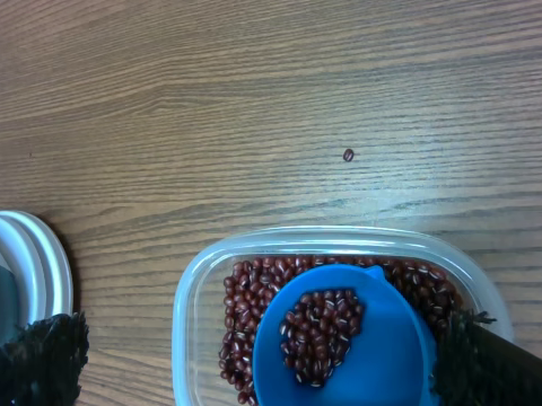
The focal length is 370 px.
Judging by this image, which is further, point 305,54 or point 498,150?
point 305,54

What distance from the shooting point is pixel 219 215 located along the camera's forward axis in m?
0.276

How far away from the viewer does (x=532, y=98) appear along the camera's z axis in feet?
0.701

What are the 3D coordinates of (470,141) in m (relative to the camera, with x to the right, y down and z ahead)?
(0.121, -0.038, 0.223)

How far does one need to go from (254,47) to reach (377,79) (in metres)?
0.097

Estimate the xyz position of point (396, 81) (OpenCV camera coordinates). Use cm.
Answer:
(8.3, -8.0, 24.1)

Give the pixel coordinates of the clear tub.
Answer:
(201,294)

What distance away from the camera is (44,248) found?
0.994 ft

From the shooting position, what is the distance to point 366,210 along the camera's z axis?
0.240 meters

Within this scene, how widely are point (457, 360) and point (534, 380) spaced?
2.4cm

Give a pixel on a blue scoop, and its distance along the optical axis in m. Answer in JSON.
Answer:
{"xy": [394, 350], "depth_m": 0.194}

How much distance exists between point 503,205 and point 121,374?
302 millimetres

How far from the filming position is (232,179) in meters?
0.275

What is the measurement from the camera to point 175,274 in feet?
0.933

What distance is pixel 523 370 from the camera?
0.068 metres

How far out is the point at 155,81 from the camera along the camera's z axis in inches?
12.12

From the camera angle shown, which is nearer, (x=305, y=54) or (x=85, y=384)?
(x=305, y=54)

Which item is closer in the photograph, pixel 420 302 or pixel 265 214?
pixel 420 302

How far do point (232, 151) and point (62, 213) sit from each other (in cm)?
17.6
